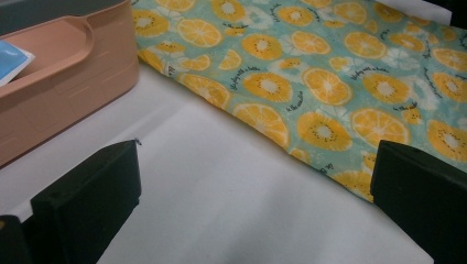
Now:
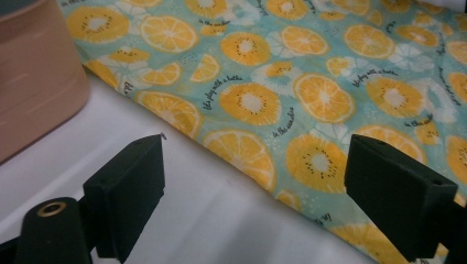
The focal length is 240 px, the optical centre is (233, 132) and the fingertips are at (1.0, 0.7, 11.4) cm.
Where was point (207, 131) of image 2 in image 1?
[236, 103]
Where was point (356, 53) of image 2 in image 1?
[354, 54]
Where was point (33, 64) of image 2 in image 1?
[113, 44]
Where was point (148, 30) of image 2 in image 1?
[182, 29]
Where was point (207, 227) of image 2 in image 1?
[236, 172]
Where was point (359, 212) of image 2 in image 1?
[355, 164]
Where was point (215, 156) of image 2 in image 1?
[241, 123]
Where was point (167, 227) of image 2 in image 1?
[205, 171]
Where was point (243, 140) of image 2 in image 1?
[264, 110]
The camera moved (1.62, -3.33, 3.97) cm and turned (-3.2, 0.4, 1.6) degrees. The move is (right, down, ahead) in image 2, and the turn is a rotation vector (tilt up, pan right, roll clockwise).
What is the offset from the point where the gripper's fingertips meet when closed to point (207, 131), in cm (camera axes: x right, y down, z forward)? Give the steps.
In image 1: (236, 103)
Lens distortion: small
Without the rotation = (236, 103) rotated by (3.2, -0.4, -1.6) degrees = (233, 89)
Shift in y = 89 - 131 = -42 px
Pixels from centre = 89 - 132 = -43 px
Depth = (focal length * move down - pixels from centre * move ahead) / shift = (240 * (-3.33) - (-43) * 3.97) / (-42) = (-799.2 - (-170.71)) / (-42) = -628.49 / (-42) = 15.0 cm
Right of the camera = (x - centre x) * depth / focal length = (207 - 233) * 15.0 / 240 = -1.6 cm
Down from the camera = (y - centre y) * depth / focal length = (131 - 132) * 15.0 / 240 = -0.1 cm
Offset = (right, down, depth) - fingertips = (-1.6, -0.1, 15.0) - (1.0, 0.7, 11.4) = (-2.6, -0.8, 3.6) cm
Between the fingers? no
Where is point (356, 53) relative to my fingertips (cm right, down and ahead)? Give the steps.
In image 1: (354, 54)
Lens distortion: small
Without the rotation = (354, 54) rotated by (3.2, -0.4, -1.6) degrees = (352, 36)
Shift in y = 36 - 53 = -17 px
Pixels from centre = 36 - 132 = -96 px
Depth = (focal length * move down - pixels from centre * move ahead) / shift = (240 * (-3.33) - (-96) * 3.97) / (-17) = (-799.2 - (-381.12)) / (-17) = -418.08 / (-17) = 24.6 cm
Right of the camera = (x - centre x) * depth / focal length = (356 - 233) * 24.6 / 240 = 12.6 cm
Down from the camera = (y - centre y) * depth / focal length = (53 - 132) * 24.6 / 240 = -8.1 cm
Offset = (right, down, depth) - fingertips = (12.6, -8.1, 24.6) - (1.0, 0.7, 11.4) = (11.6, -8.8, 13.2) cm
Between the fingers? no
